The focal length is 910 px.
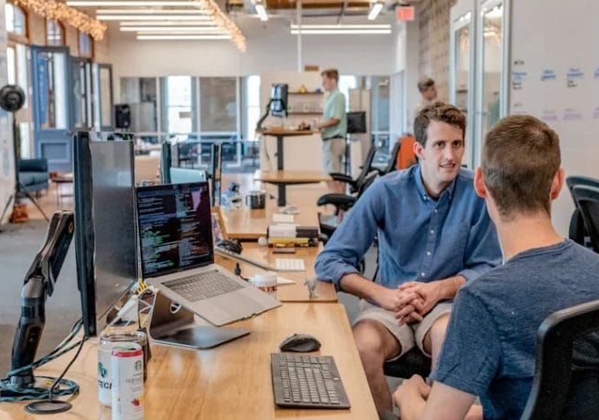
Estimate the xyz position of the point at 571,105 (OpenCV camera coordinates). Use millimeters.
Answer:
(1612, -617, 5418)

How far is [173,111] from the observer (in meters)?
21.7

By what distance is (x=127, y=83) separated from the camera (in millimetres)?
21454

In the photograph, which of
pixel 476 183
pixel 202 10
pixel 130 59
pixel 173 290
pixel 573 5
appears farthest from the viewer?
pixel 130 59

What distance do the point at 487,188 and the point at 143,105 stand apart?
20.3 meters

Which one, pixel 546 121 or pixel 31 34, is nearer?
pixel 546 121

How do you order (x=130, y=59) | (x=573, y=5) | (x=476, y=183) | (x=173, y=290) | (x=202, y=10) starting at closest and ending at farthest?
(x=476, y=183) → (x=173, y=290) → (x=573, y=5) → (x=202, y=10) → (x=130, y=59)

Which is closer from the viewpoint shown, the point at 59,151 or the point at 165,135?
the point at 59,151

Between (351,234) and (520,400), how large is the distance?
5.22ft

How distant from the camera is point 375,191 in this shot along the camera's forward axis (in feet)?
10.5

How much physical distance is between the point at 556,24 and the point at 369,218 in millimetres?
2783

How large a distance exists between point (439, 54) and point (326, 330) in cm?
1311

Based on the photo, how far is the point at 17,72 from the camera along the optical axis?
15553 millimetres

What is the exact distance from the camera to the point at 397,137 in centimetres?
1859

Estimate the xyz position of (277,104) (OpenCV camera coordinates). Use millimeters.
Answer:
(-192, -931, 8177)

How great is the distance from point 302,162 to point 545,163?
8.57 metres

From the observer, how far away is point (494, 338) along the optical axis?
1.60 m

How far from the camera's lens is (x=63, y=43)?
58.3 ft

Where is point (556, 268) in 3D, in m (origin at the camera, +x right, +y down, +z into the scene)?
(0.47, 0.11, 1.66)

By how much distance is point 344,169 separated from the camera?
11.7 m

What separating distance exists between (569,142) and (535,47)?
60 centimetres

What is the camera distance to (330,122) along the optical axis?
10011 millimetres

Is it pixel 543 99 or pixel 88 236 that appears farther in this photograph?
pixel 543 99
